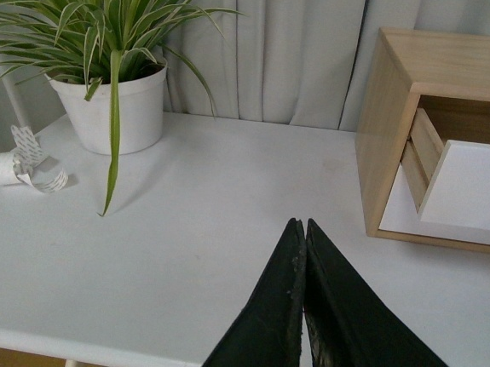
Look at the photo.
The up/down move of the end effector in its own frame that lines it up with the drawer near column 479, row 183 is 7.5 cm down.
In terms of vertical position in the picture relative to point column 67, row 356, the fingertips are further up.
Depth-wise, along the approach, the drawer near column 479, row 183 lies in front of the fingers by 14.7 cm.
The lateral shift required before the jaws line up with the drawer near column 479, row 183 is 16.0 cm right.
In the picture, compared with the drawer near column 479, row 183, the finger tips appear lower.
